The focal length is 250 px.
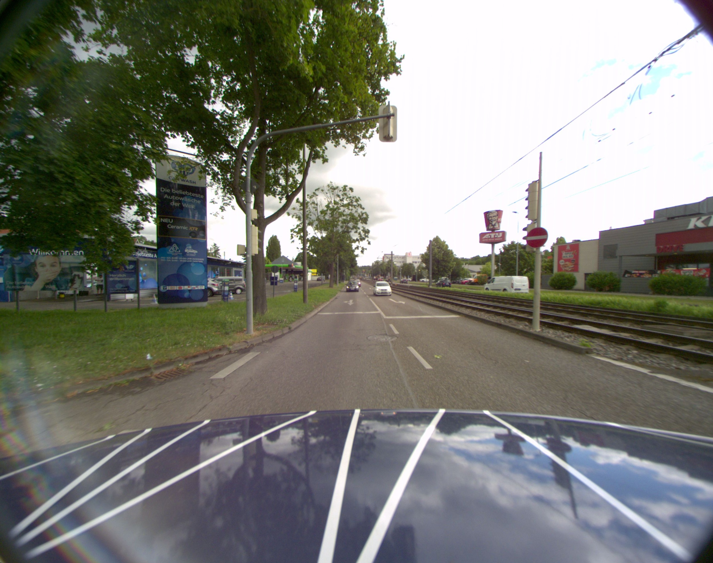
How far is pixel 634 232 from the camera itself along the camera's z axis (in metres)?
29.1

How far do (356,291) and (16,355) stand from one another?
31611mm

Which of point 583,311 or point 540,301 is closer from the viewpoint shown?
point 583,311

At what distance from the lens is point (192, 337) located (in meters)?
6.80

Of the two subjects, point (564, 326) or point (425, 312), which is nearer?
point (564, 326)

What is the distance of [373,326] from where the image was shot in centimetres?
855

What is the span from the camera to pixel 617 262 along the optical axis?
30783 millimetres

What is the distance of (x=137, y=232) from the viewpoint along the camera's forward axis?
7420 mm

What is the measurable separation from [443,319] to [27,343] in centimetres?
1166

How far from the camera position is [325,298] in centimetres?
2021

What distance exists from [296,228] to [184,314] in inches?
1259

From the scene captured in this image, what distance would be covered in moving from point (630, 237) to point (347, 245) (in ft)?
114

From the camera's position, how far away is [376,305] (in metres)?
15.1

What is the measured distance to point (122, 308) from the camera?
1417 centimetres

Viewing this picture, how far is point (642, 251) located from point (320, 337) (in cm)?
3384

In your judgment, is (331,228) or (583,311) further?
(331,228)

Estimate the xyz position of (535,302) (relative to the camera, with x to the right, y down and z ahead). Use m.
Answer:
(10.85, 1.12, 15.27)

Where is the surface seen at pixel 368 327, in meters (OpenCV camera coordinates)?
(0.36, 1.46, 8.48)

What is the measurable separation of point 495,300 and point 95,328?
1988cm

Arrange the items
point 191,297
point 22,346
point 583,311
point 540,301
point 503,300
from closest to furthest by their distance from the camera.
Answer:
point 22,346
point 583,311
point 191,297
point 540,301
point 503,300

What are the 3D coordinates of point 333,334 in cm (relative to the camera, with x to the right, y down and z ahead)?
(-80, 163, 811)

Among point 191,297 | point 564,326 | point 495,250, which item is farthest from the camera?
point 495,250

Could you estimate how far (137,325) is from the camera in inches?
331
